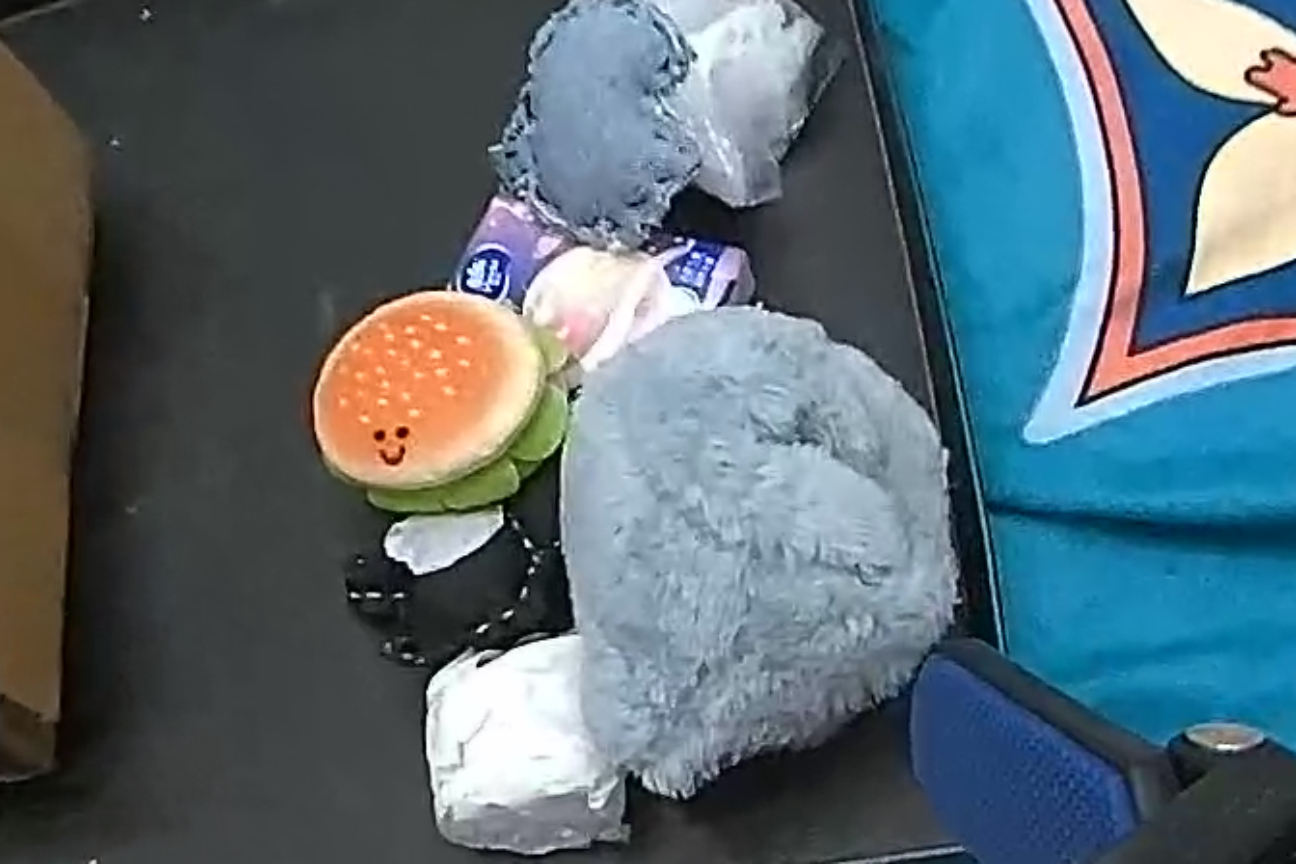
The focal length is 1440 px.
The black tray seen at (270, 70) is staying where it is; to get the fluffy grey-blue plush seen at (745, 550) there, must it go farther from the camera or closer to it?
Farther.

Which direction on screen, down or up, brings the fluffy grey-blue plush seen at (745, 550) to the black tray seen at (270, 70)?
Up.

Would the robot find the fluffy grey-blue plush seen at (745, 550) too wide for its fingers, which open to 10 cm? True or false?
False.

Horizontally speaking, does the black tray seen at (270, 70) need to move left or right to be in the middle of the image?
Right.

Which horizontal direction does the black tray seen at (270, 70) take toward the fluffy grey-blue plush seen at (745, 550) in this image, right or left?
Right.

